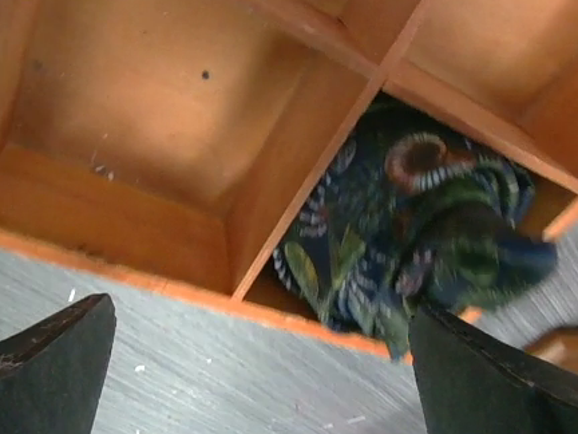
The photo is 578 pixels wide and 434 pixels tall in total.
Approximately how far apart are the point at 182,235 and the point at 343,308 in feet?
0.20

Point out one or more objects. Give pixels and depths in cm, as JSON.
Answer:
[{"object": "orange tray", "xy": [147, 101], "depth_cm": 17.2}]

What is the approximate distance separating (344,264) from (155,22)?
0.301 feet

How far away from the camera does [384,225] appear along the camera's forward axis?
14.6 cm

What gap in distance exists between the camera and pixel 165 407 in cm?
27.5

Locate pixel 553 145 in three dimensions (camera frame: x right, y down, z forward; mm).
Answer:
(90, -24, 184)

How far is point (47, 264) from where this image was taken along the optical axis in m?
0.21

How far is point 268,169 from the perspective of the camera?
0.17 m

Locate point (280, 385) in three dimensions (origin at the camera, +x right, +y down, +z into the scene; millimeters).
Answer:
(-5, 91, 279)

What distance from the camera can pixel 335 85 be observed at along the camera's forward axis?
14.9cm

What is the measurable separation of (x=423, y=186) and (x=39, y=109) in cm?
12.1

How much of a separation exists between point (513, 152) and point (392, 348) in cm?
6.8

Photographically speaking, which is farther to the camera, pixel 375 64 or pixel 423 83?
pixel 423 83

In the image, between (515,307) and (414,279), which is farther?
(515,307)

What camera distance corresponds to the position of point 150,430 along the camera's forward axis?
0.938 feet

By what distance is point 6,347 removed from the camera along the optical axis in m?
0.10

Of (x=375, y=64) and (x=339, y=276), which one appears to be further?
(x=339, y=276)

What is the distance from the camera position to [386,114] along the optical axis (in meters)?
0.16
